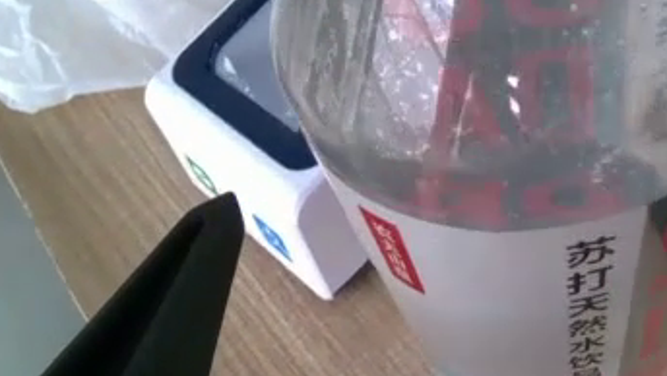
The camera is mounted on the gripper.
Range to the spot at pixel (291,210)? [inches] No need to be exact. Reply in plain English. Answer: The depth of the spot at pixel (291,210) is 8 in.
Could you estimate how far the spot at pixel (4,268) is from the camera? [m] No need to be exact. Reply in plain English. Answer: Seen from the camera, the spot at pixel (4,268) lies at a depth of 1.23 m.
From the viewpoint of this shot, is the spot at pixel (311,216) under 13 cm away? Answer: no
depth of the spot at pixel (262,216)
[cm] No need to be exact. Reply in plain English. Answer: The camera sees the spot at pixel (262,216) at a depth of 22 cm.
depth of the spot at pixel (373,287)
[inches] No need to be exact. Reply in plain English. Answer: Seen from the camera, the spot at pixel (373,287) lies at a depth of 9 in.
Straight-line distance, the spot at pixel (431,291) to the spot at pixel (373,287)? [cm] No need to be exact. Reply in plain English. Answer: From the spot at pixel (431,291) to the spot at pixel (373,287) it is 16 cm.
